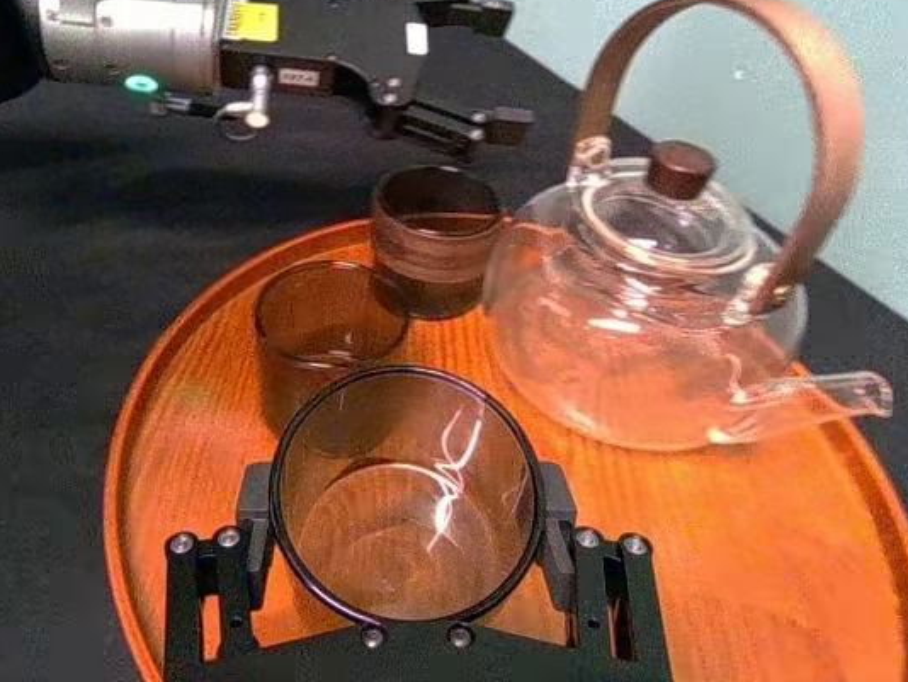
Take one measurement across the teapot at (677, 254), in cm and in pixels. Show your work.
Real size ≈ 18.6 cm
Edge pixels: (651, 3), (697, 446)
Size in pixels = √((697 − 651)² + (446 − 3)²) = 445 px
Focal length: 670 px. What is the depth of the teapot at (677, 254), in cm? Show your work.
Distance = focal length × real size / size in pixels = 670 × 18.6 / 445 = 28.0 cm
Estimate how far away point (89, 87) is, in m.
0.58
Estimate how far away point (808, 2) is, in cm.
42.4
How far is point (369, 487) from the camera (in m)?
0.20
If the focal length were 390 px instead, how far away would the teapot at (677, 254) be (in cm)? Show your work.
Distance = focal length × real size / size in pixels = 390 × 18.6 / 445 = 16.3 cm
